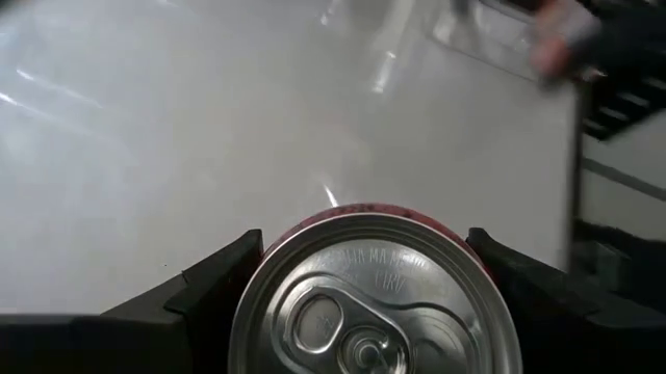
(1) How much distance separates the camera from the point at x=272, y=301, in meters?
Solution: Roughly 0.069 m.
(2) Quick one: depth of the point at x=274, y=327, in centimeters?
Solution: Around 6.8 cm.
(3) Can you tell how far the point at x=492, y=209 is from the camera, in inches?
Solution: That's 16.0 in.
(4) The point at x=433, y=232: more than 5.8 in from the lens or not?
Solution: No.
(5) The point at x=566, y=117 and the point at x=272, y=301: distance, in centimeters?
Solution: Looks like 56.3 cm.
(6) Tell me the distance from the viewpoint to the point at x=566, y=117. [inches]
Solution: The camera is 19.3 in from the point at x=566, y=117.
